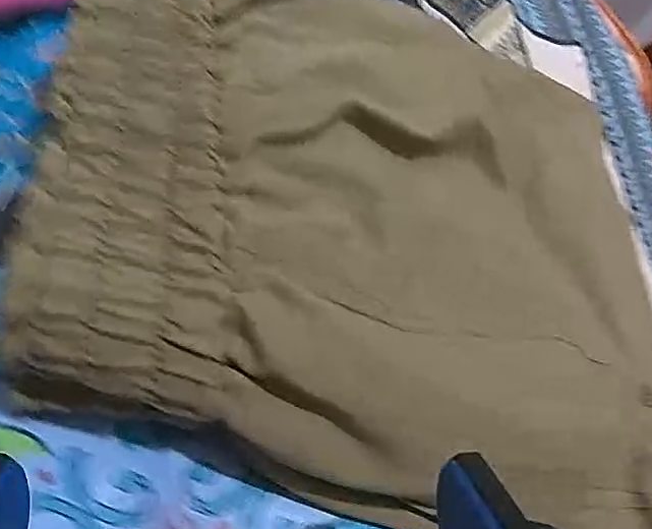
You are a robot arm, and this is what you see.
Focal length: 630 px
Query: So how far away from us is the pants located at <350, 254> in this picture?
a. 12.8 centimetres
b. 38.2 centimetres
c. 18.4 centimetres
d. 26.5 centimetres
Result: c.
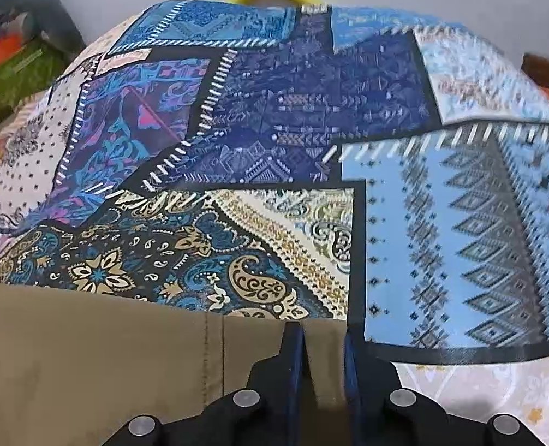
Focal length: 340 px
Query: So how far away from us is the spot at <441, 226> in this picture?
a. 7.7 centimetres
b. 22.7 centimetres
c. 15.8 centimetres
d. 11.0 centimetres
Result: c.
